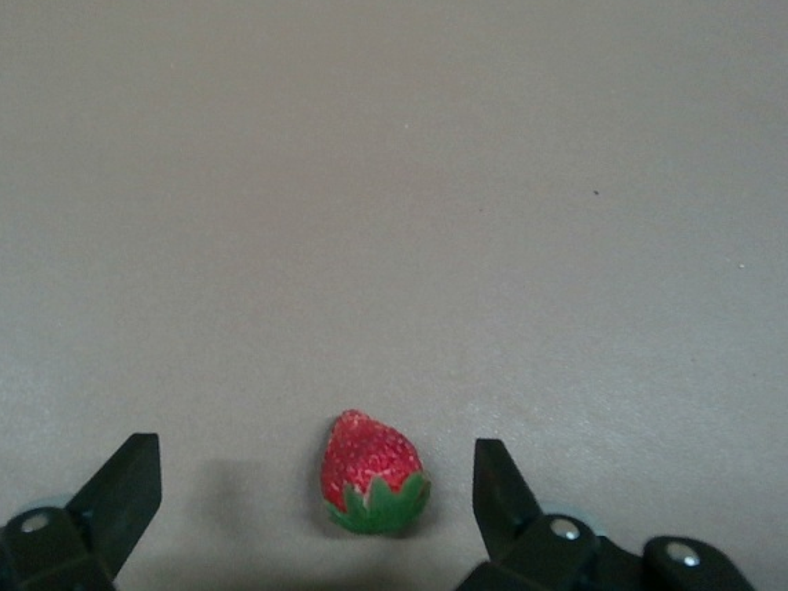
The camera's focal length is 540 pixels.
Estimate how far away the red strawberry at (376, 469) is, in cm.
15.2
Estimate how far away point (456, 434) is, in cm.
17.9
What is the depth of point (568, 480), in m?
0.176
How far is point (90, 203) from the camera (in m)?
0.201
